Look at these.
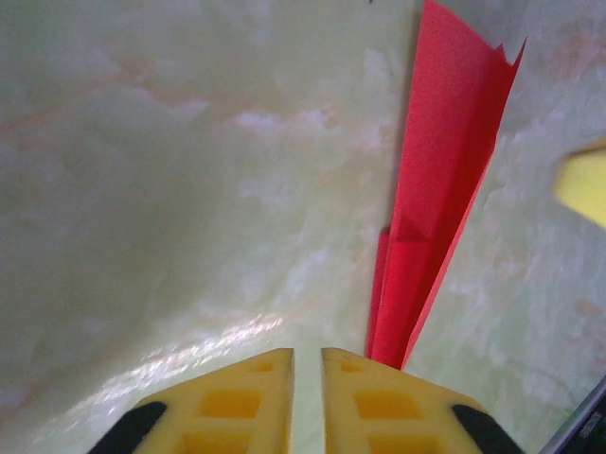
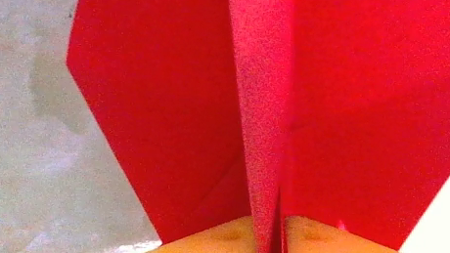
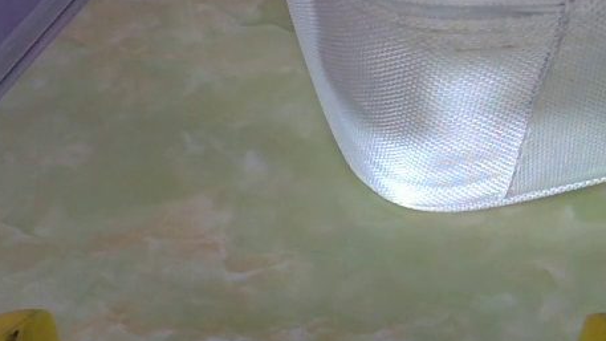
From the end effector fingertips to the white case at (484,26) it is 7.6 cm.
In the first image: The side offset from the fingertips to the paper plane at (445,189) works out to 6.6 cm right.
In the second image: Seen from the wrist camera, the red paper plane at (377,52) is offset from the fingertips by 2.5 cm right.
